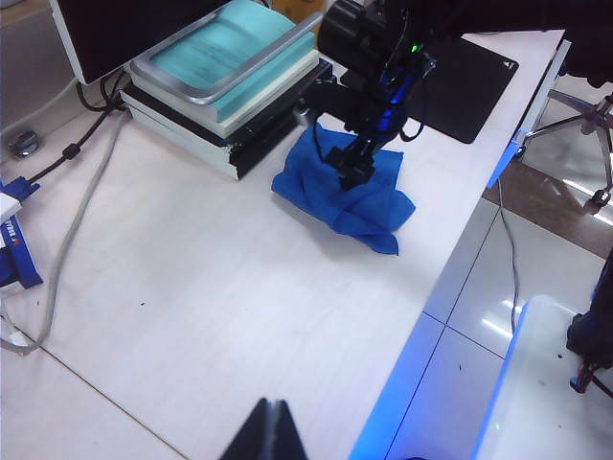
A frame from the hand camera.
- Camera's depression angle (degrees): 54
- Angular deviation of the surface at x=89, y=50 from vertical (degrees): 3
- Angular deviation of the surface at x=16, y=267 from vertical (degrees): 86
